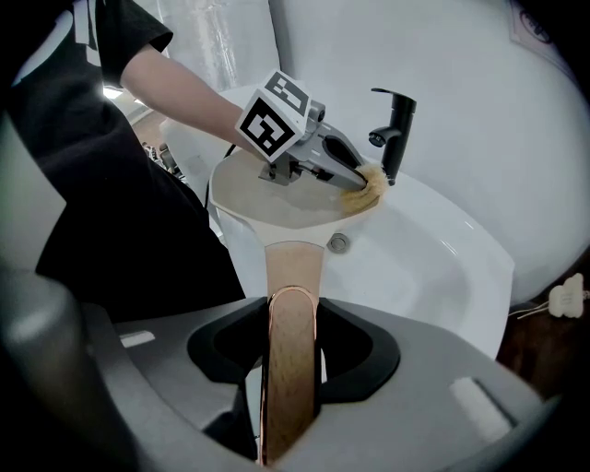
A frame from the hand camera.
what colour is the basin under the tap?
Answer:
White
What's the z-distance of the black faucet near (397, 128) from the camera?
Answer:
0.179 m.
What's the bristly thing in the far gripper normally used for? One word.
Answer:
Scrubbing
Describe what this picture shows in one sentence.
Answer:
A gripper holds a pan by its wooden handle over a white sink while a second gripper, with a person's arm behind it, presses a bristly scrubber against the pan.
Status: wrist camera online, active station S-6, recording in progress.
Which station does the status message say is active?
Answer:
The active station is S-6.
What's the distance from my viewpoint to the tan scrubber near (371, 182)?
Answer:
0.182 m.
